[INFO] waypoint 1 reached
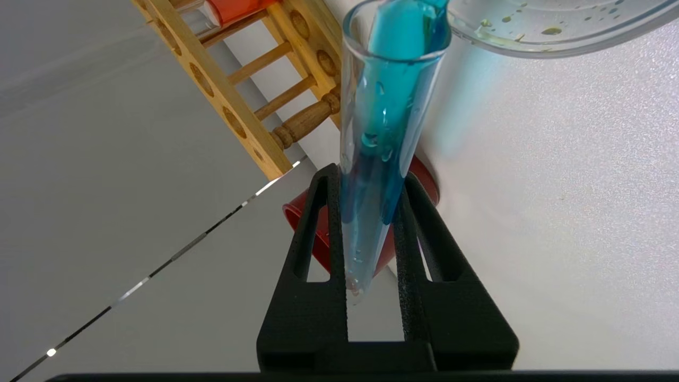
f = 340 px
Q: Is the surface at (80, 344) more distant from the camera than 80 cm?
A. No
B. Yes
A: A
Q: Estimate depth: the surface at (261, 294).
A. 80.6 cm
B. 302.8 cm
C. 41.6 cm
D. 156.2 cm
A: C
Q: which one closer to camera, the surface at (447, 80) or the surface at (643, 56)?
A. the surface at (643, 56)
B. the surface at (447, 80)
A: A
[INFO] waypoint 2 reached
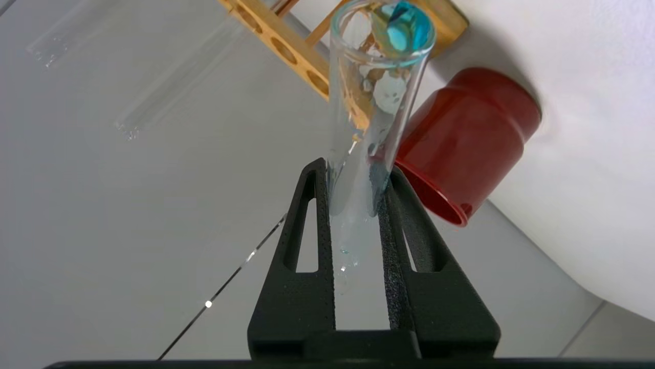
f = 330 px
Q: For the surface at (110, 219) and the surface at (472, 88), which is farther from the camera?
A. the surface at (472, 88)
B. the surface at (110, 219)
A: B
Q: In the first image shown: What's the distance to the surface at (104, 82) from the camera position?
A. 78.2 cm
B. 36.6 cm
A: B
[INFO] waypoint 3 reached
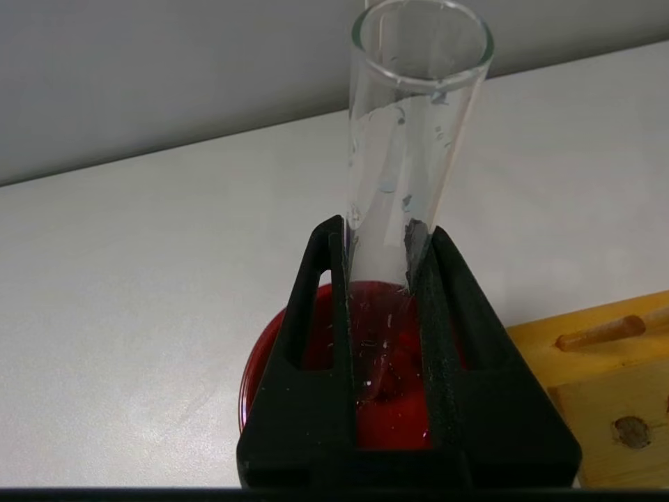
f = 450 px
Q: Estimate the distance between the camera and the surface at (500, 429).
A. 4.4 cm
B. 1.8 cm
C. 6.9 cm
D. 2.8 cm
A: C
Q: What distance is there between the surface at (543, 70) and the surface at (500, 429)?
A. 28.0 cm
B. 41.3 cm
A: A
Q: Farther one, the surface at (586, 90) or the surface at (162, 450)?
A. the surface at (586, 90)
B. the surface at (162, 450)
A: A
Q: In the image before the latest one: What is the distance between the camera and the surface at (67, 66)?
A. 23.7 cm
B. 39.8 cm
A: B
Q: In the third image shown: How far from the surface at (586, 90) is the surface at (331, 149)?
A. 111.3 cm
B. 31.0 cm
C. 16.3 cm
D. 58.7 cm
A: C
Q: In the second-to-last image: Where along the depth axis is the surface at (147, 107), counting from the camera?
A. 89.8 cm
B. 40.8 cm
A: B
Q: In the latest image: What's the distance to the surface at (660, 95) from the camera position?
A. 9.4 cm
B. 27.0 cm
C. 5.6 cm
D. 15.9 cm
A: B
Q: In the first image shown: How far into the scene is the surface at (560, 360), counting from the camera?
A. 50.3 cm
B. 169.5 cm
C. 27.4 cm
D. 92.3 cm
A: C
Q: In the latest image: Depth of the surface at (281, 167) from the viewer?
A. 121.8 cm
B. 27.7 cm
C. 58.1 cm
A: B
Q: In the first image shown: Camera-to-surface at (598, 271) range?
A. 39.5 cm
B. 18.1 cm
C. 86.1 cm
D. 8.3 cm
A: B
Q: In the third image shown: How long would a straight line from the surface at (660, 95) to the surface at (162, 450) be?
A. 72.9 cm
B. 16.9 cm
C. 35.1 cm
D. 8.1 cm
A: C
